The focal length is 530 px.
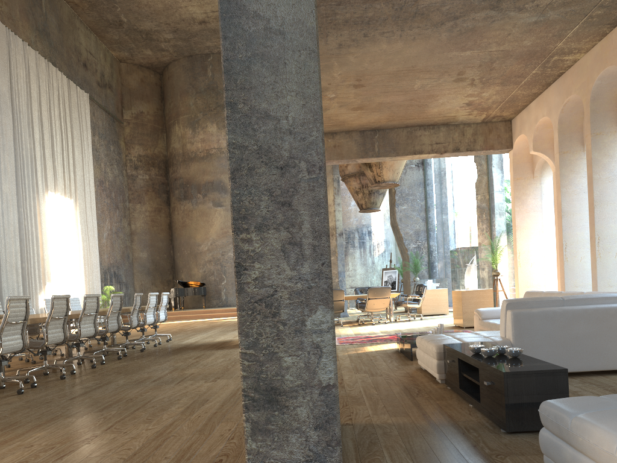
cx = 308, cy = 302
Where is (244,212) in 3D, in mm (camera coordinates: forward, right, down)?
(2421, -291, -414)

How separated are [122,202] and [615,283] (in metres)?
20.5

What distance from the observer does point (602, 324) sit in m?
4.68

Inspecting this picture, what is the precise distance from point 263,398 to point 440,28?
5478mm

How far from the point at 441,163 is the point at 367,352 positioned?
22.2 meters

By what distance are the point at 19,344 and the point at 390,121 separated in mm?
7030

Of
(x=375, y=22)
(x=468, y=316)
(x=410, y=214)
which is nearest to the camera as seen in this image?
(x=375, y=22)

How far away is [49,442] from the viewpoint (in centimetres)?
350

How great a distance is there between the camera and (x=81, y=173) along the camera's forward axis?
18838mm

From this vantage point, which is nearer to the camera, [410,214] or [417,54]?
[417,54]

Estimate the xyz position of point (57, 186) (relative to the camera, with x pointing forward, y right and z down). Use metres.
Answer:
(16.98, -8.05, -3.74)

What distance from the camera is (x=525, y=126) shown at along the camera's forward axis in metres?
9.30

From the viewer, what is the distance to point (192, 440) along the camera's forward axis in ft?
11.0

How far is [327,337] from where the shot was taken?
7.96 ft

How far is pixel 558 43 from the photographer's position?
674 cm

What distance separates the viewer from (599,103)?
279 inches

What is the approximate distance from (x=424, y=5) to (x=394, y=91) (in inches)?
96.3

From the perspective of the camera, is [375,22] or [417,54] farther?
[417,54]

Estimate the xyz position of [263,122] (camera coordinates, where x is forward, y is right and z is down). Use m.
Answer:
(2.41, -0.21, -0.82)

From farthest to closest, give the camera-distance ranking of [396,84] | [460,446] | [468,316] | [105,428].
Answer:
[468,316], [396,84], [105,428], [460,446]

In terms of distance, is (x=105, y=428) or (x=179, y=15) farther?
(x=179, y=15)

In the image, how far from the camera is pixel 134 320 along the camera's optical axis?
9.31 meters

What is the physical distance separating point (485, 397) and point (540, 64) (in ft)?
19.4
